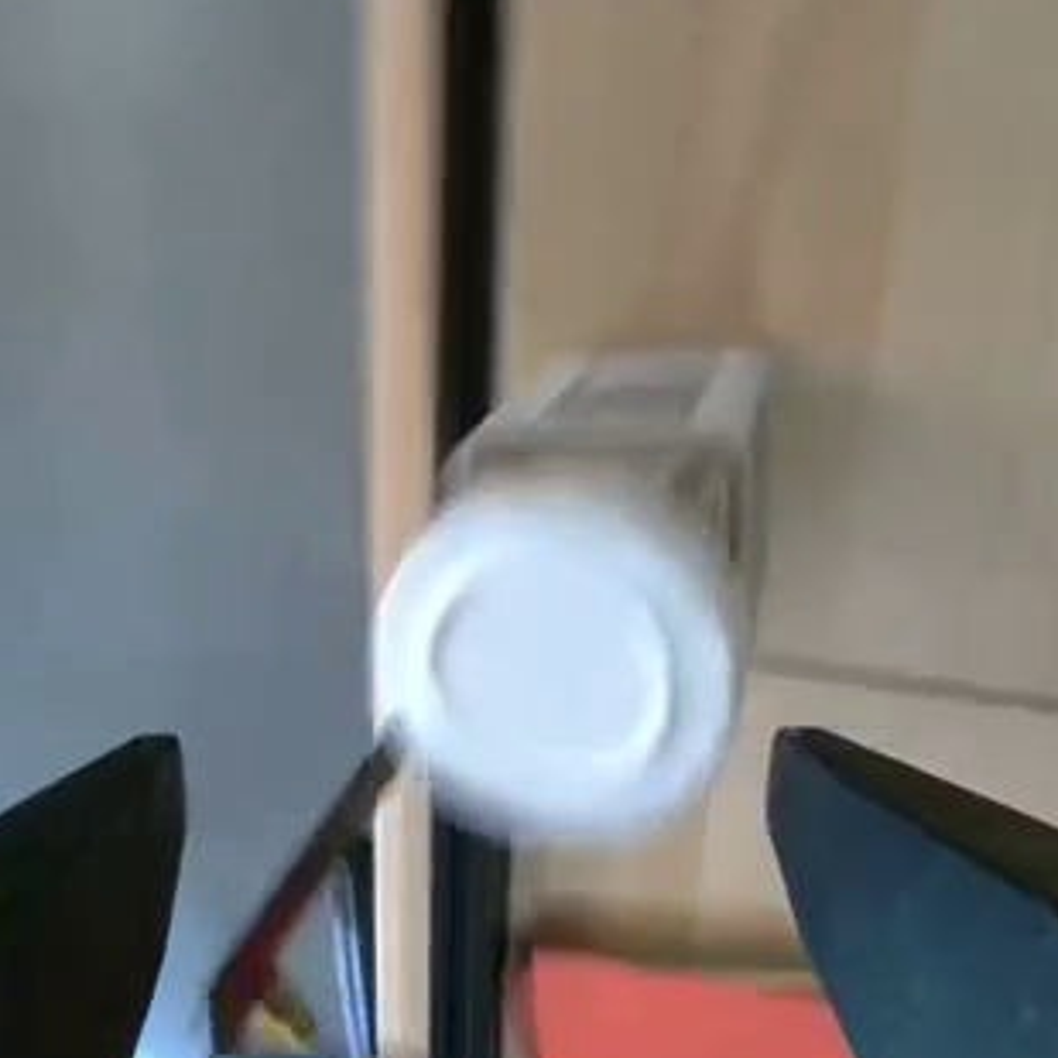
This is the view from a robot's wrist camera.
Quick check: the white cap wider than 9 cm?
nope
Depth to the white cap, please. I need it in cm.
12.5 cm
